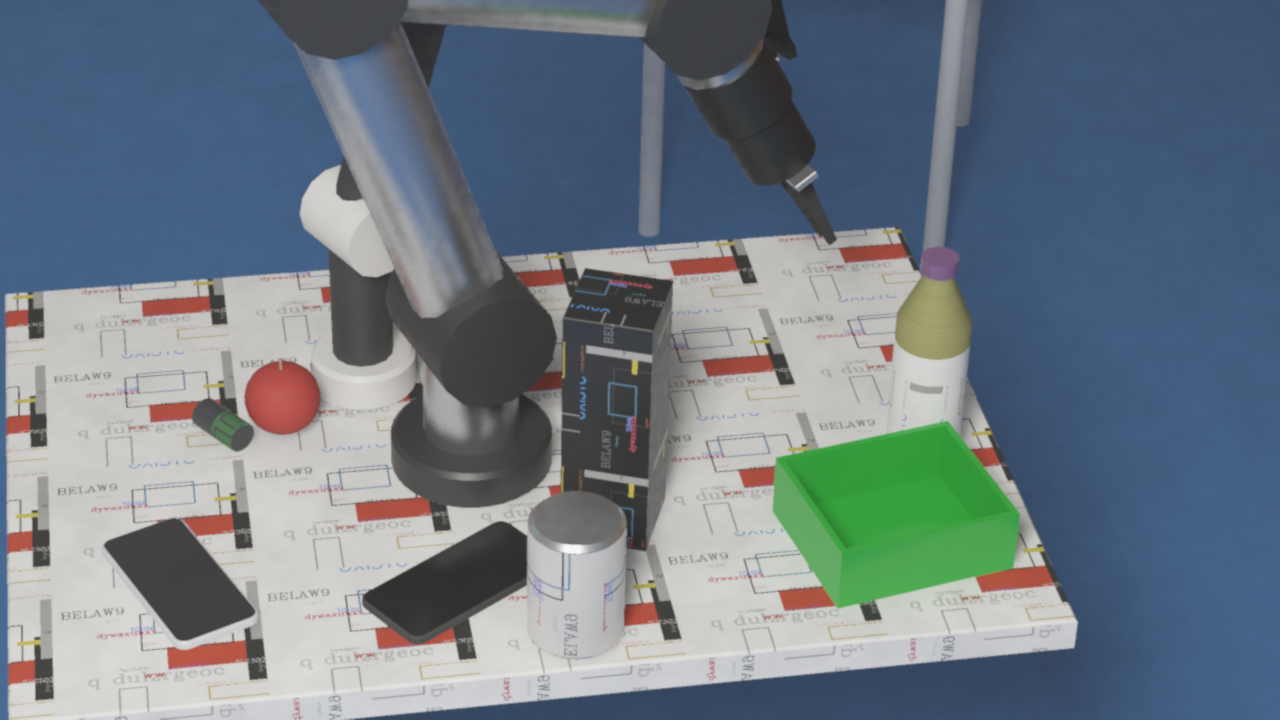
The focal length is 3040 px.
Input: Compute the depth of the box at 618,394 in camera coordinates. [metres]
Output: 2.33m
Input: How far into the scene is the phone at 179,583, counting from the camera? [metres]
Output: 2.35m
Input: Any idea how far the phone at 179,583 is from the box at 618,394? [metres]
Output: 0.37m
